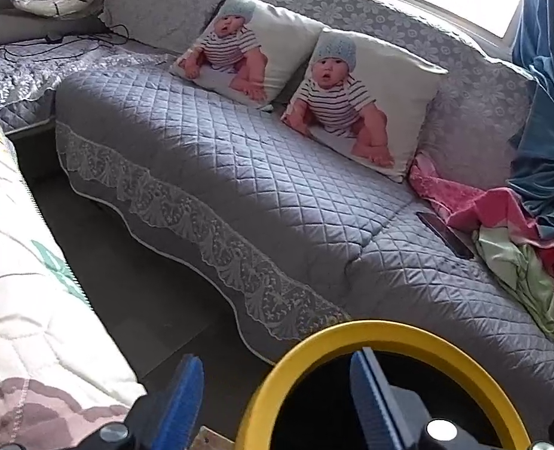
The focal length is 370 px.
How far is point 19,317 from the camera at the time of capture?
0.180m

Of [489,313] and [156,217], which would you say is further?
[156,217]

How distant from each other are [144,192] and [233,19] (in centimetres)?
70.3

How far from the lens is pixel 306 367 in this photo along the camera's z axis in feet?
0.829

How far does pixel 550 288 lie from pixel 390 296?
39.7 centimetres

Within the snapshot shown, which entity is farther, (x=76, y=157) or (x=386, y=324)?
(x=76, y=157)

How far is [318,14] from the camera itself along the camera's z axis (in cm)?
112.9

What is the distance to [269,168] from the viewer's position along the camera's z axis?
2.313 ft

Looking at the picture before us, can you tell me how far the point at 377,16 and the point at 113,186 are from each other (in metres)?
0.978

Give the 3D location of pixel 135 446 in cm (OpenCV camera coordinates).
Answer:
(-3.3, 5.0, 6.8)

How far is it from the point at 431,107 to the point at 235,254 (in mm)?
751

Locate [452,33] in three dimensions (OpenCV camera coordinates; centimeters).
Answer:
(56.3, -64.1, 98.3)

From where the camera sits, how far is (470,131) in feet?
3.132

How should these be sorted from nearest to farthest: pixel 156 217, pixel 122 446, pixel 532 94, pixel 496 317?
pixel 122 446 → pixel 496 317 → pixel 156 217 → pixel 532 94

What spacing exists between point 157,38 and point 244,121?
87.4 centimetres

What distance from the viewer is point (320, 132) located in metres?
0.976

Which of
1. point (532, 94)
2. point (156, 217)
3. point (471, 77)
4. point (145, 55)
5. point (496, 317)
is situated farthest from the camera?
point (145, 55)

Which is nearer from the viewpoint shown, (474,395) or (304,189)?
(474,395)

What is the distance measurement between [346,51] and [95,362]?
3.329 feet

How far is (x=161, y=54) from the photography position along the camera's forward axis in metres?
1.326

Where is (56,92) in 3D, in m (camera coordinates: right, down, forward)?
(-0.659, -0.423, 0.917)

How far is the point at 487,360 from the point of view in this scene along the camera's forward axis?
0.504 meters

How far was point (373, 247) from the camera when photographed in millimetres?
615
